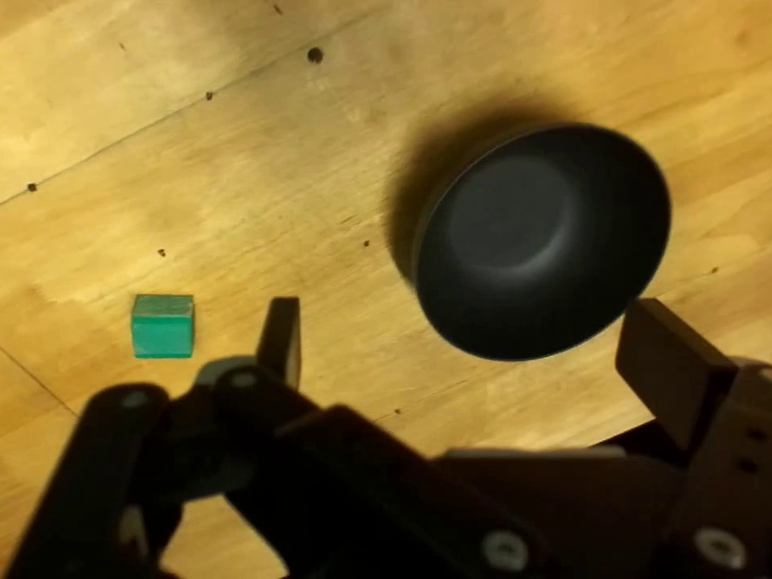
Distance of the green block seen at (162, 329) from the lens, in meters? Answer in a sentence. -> The camera is separated from the green block seen at (162, 329) by 0.416 meters.
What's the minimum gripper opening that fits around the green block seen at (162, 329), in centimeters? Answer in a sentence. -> The green block seen at (162, 329) measures 4.3 centimeters across.
